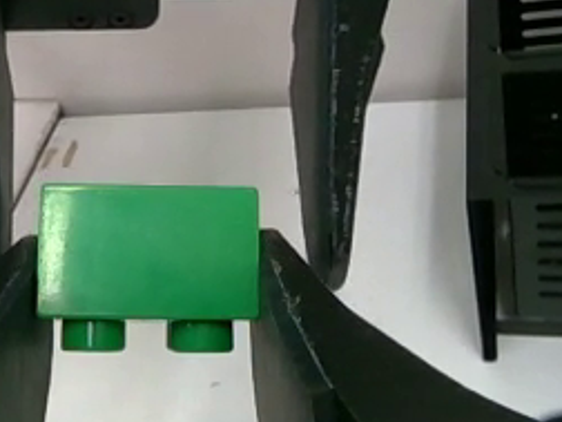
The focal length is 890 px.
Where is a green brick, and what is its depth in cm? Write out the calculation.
Position in the image: (123, 253)
Edge pixels: (39, 269), (257, 269)
Span in the image = 257 - 39 = 218 px
Physical span ~ 3.1 cm
Distance from the camera = focal length * physical span / span in the image = 890 * 3.1 / 218 = 12.7 cm
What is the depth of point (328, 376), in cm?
8.7
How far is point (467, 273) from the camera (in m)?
0.52
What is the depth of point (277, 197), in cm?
60.9
